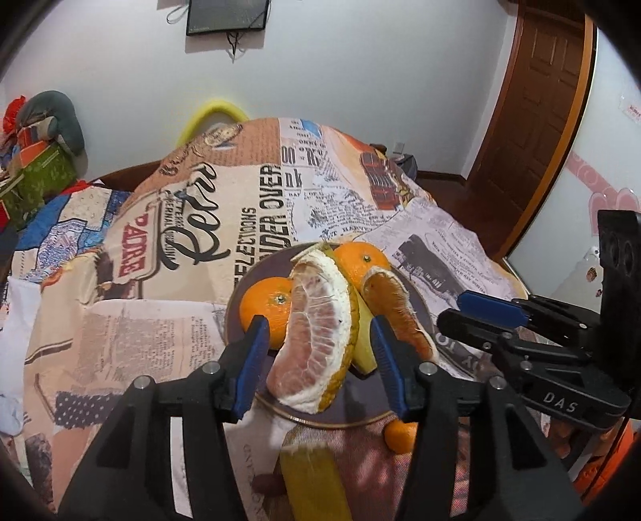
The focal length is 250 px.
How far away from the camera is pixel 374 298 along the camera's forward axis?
7.39 inches

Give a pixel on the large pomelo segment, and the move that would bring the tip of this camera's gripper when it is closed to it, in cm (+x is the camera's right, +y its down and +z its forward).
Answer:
[317, 333], offset (-0.3, 1.4, 2.6)

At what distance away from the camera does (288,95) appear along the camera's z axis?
3.835 feet

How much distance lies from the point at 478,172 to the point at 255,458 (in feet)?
8.06

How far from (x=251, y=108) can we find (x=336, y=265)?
1356 millimetres

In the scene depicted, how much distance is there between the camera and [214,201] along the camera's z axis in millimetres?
386

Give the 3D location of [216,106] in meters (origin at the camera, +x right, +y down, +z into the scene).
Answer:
(-0.557, -0.812, 1.050)

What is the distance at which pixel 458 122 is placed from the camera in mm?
1602

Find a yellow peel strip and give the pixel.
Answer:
(313, 481)

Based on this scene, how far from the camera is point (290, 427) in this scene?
0.16 m

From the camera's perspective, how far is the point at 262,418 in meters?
0.16

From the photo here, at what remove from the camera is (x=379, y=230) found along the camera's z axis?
14.02 inches

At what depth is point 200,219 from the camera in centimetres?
34.4

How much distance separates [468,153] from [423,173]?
58.9 centimetres

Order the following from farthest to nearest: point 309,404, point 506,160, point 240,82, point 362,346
point 506,160 → point 240,82 → point 362,346 → point 309,404

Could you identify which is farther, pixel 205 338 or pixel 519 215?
pixel 519 215

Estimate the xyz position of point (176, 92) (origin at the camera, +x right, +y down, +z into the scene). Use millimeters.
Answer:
(-767, -879, 910)

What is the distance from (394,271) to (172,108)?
139.6 centimetres

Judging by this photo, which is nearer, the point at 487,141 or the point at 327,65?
the point at 327,65
